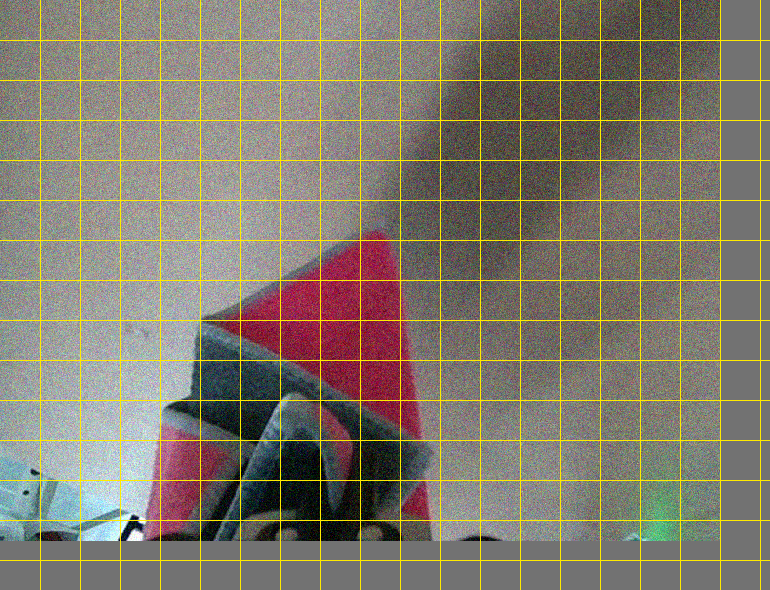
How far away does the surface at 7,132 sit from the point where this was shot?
21.5 in
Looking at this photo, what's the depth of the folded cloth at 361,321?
7.7 in
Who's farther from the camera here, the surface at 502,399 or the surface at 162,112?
The surface at 502,399
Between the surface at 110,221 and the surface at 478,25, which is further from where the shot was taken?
The surface at 110,221
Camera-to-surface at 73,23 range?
17.5 in
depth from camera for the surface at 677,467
23.8 in
